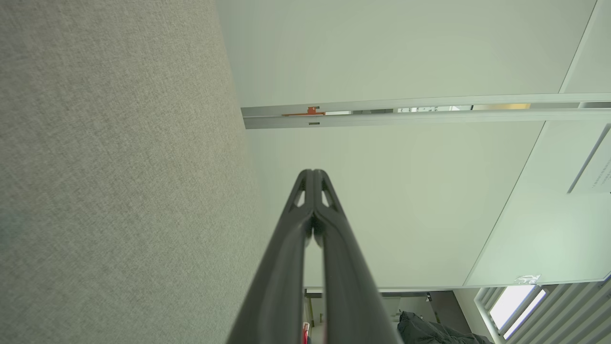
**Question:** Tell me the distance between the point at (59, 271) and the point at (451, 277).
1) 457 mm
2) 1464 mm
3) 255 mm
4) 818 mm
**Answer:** 2

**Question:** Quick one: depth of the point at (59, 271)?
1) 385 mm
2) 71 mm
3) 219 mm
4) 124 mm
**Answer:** 4

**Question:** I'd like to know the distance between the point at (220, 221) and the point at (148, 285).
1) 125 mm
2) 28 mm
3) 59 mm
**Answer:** 1

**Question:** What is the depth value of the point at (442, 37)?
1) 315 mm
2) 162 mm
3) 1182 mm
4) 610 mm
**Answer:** 4

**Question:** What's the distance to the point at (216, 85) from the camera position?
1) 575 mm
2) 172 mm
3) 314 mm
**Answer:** 3

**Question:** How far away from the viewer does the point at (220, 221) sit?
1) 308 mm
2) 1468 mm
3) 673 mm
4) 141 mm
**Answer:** 1

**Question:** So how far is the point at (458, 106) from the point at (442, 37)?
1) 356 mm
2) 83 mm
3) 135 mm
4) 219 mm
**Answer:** 4

